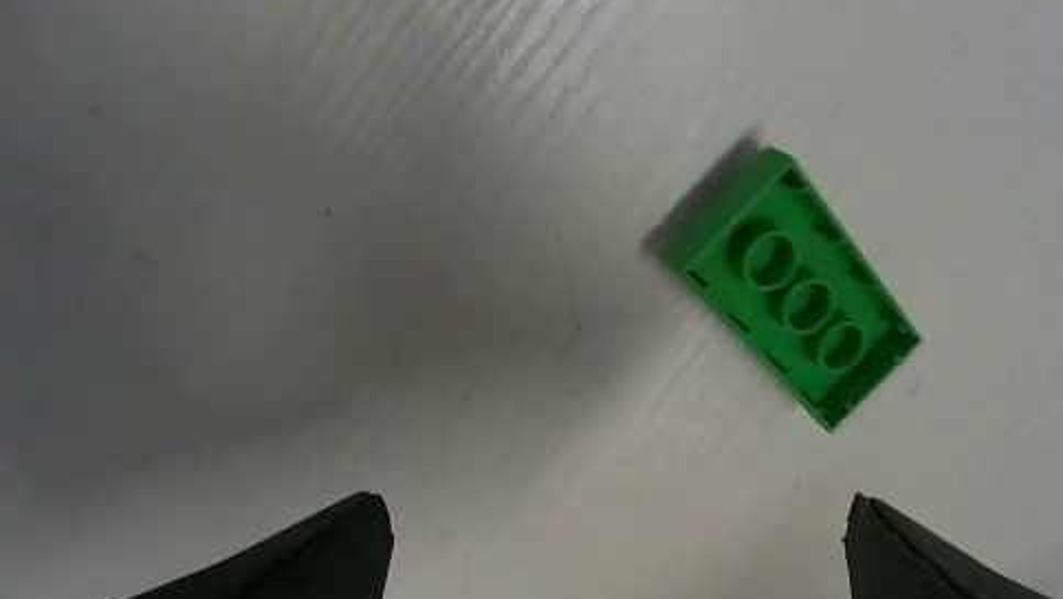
Width-wise, the green lego comes in at 32 millimeters.
